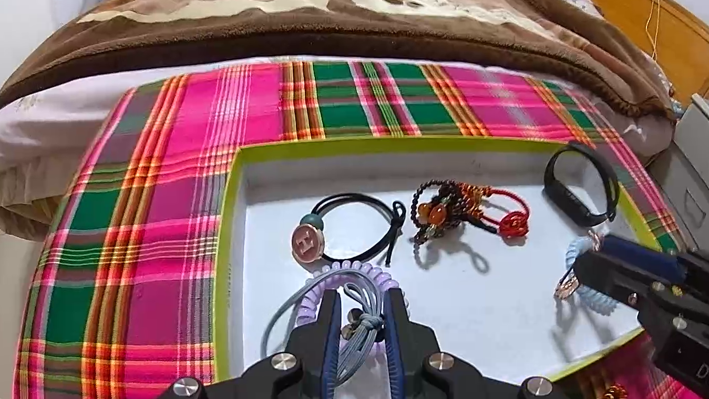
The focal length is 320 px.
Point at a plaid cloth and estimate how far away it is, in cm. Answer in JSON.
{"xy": [121, 300], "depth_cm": 14.0}
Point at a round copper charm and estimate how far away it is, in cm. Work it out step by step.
Pixel: (308, 242)
Edges: (307, 224), (307, 263)
Apparent size = 263 − 224 = 39 px
True size ≈ 2.0 cm
Depth = focal length × true size / apparent size = 320 × 2.0 / 39 = 16.4 cm
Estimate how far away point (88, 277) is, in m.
0.14
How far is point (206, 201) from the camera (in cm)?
18.9
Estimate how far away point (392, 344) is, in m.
0.09
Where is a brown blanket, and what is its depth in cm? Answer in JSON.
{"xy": [463, 4], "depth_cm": 81.6}
